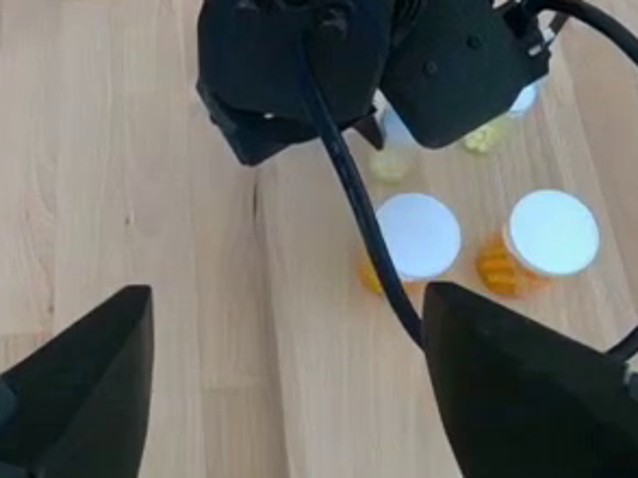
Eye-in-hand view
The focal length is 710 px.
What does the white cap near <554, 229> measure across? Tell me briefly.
A gripper closing on the white cap near <554, 229> needs an opening of about 1.8 in.

